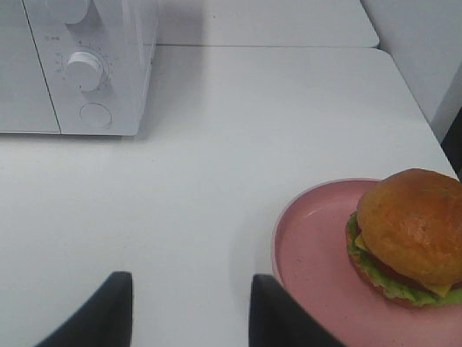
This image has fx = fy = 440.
Does the end effector need a leftward or rightward shift to align with the plate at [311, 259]?

right

Does the end effector need a leftward or rightward shift to align with the burger?

right

How far must I push the gripper forward so the fingertips line up with the plate, in metres?

0.261m

How far ahead of your fingertips is the burger, counting only the way the gripper faces, in metres?

0.199m

